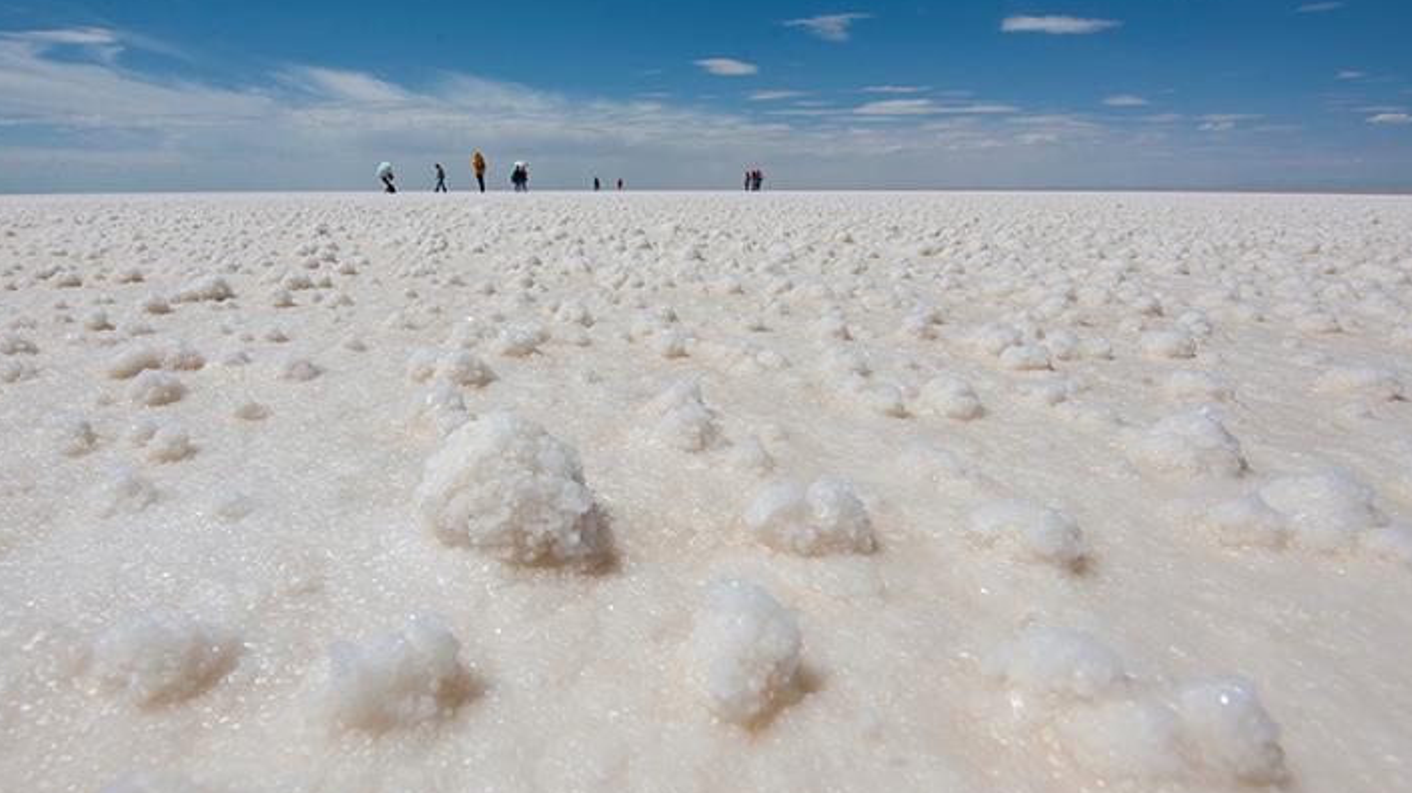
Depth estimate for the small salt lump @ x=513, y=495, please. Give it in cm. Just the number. 37.2
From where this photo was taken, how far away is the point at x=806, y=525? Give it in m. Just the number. 0.389
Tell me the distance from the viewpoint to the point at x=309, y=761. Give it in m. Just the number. 0.280
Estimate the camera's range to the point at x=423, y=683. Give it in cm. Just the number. 29.8
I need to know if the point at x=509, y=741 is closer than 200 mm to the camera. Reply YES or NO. NO
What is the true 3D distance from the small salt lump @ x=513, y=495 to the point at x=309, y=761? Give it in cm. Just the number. 12.5
